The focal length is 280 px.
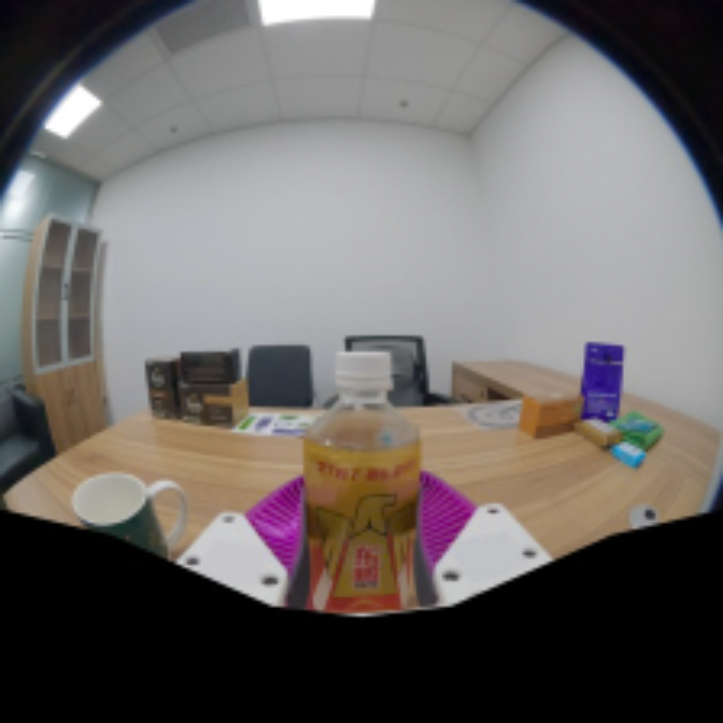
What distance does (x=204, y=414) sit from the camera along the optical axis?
1.845ft

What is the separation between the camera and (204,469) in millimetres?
371

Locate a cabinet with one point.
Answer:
(66, 308)

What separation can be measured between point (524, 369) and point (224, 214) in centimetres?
206.8

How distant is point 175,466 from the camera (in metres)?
0.363

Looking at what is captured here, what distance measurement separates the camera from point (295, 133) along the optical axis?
1539 mm

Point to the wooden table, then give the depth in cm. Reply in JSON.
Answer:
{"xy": [227, 466], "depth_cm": 39.4}

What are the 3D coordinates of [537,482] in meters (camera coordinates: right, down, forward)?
(0.258, 0.182, 0.329)

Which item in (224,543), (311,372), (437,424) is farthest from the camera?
(311,372)

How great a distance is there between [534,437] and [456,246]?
5.238ft

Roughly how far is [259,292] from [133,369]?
4.083ft

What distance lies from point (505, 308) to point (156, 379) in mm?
1840

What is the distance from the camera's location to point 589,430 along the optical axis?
0.422m

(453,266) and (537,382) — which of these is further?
(453,266)

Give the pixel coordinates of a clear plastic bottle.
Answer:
(363,485)

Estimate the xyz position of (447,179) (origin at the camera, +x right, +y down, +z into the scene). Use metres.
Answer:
(0.611, -1.319, 1.681)

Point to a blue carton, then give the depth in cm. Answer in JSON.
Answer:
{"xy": [601, 379], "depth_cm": 47.7}

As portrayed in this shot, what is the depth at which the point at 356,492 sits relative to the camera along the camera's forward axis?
4.06 inches

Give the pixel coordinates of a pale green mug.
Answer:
(121, 508)

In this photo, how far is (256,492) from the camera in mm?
333

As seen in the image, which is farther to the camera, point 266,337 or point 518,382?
point 266,337

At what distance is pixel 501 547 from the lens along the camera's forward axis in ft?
0.213
